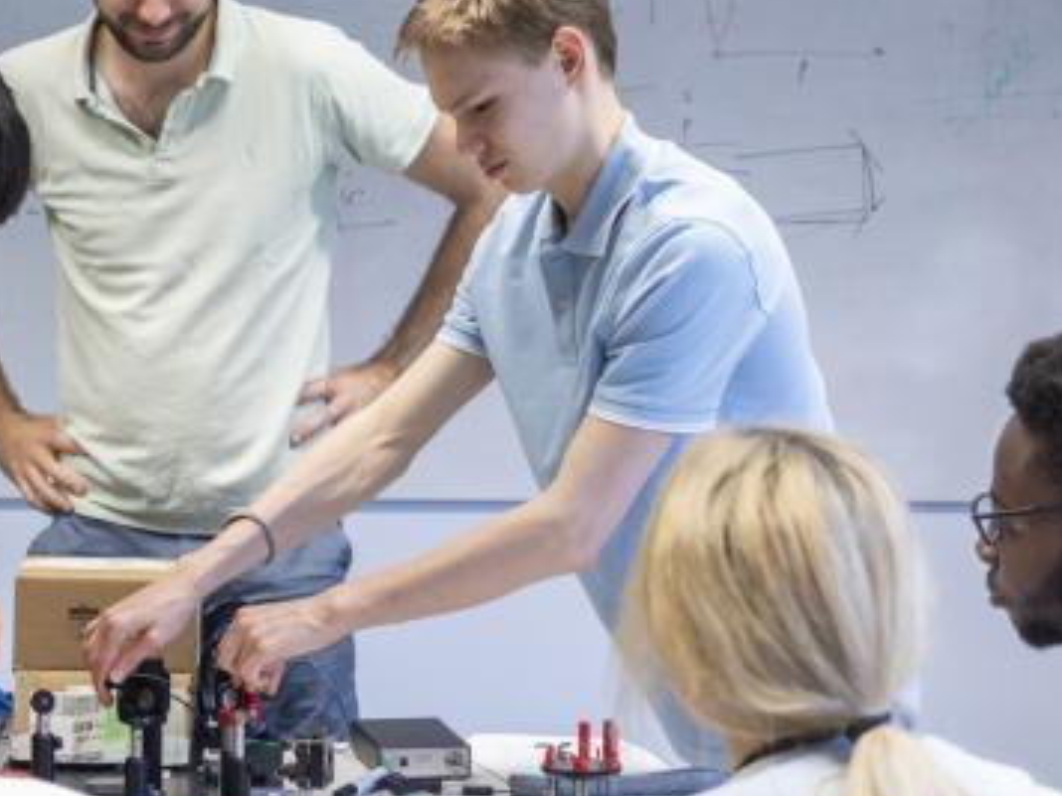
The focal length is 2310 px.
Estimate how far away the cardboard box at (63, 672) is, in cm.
302.1
